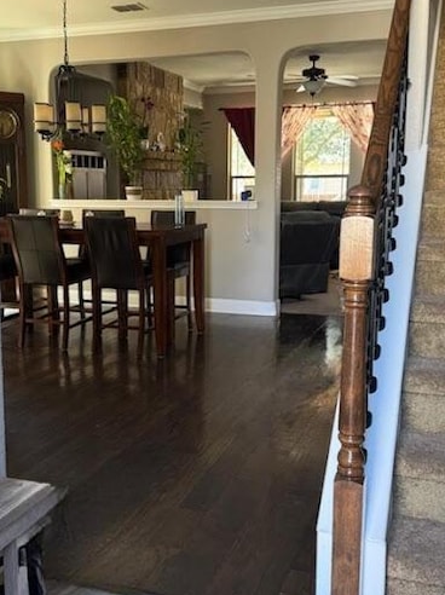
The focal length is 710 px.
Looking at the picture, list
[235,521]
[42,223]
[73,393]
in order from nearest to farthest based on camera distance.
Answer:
[235,521] < [73,393] < [42,223]

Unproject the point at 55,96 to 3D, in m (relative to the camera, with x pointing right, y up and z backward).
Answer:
(-1.57, 1.89, -6.59)

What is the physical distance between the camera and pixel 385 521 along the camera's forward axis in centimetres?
188

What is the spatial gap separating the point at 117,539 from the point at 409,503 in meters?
0.93

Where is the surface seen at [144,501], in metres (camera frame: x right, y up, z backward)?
(-0.29, -0.75, -2.61)

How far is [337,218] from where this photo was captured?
7.72 meters

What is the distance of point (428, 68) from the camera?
3355mm

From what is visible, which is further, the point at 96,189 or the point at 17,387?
the point at 96,189

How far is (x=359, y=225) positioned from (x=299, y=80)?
28.6 feet

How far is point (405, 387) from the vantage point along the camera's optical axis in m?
2.33

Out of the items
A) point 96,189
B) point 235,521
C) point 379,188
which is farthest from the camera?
point 96,189

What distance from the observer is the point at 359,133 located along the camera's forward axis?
1112 centimetres

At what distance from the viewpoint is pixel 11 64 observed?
6.50m

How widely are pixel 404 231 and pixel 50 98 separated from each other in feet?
15.2

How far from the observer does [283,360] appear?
465 centimetres

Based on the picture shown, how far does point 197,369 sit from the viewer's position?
14.6ft

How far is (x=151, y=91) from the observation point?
354 inches

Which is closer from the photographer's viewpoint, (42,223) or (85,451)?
(85,451)

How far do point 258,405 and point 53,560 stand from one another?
5.72ft

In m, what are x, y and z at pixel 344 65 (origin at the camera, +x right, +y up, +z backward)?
(1.56, 3.00, -9.37)

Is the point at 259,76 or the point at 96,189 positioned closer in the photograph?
the point at 259,76

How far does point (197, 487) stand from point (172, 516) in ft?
0.85

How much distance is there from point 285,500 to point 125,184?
6610 mm
